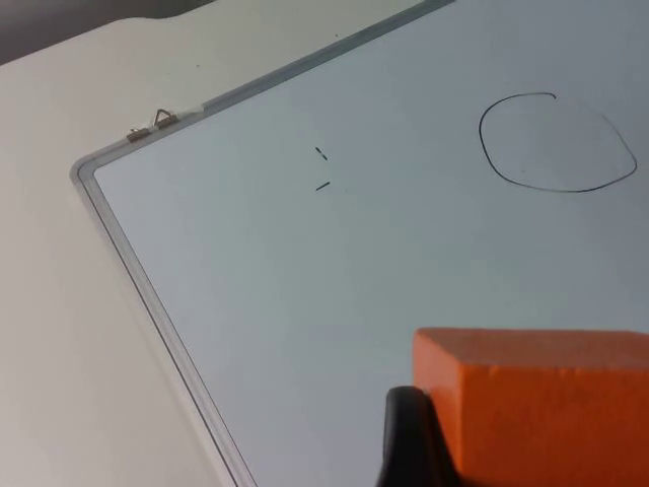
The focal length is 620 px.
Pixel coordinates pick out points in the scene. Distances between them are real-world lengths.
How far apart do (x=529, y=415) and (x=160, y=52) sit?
1.924 ft

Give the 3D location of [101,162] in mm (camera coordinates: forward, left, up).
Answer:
(519, 187, 76)

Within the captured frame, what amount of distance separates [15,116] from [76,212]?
13.9 centimetres

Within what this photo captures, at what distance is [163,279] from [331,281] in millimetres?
121

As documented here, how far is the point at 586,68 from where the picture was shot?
0.541 m

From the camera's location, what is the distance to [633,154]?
486 mm

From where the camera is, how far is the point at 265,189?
19.30 inches

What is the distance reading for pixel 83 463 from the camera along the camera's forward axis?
0.387m

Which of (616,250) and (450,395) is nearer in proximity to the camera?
(450,395)

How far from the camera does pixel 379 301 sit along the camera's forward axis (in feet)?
1.408

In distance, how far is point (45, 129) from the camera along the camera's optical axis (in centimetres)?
55.2

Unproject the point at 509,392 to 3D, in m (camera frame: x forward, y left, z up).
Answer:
(0.092, -0.027, -0.020)

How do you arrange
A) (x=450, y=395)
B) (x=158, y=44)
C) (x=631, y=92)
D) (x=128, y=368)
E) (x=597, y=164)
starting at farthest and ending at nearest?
1. (x=158, y=44)
2. (x=631, y=92)
3. (x=597, y=164)
4. (x=128, y=368)
5. (x=450, y=395)

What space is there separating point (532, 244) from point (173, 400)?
27.0 cm

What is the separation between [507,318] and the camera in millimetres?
417

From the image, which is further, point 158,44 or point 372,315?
point 158,44

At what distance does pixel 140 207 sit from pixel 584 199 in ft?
1.109

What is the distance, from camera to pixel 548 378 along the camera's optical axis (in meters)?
0.091

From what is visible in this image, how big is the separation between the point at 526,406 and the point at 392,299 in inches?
13.32

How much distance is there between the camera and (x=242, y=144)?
1.704 feet

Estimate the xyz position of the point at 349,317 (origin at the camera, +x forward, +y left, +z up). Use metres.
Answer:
(0.425, -0.015, -0.042)

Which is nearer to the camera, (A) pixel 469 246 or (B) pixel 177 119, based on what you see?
(A) pixel 469 246

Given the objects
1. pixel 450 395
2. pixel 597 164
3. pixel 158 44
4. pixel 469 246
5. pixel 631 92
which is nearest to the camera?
pixel 450 395
